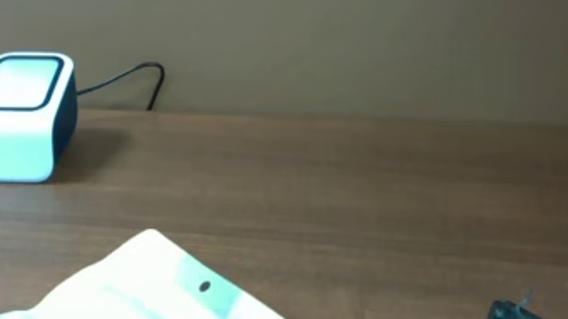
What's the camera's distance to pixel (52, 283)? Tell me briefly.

Measured from the camera, pixel (52, 283) is 368 mm away.

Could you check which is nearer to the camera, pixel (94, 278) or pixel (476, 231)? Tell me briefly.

Looking at pixel (94, 278) and pixel (476, 231), the camera sits closer to pixel (94, 278).

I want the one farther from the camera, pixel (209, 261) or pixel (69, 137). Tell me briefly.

Comparing pixel (69, 137) and pixel (209, 261), the more distant object is pixel (69, 137).

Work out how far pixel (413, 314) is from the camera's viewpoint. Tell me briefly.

The z-distance from the camera to pixel (413, 314) is 368 mm.

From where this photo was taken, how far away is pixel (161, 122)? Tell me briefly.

The camera is separated from pixel (161, 122) by 603 mm.

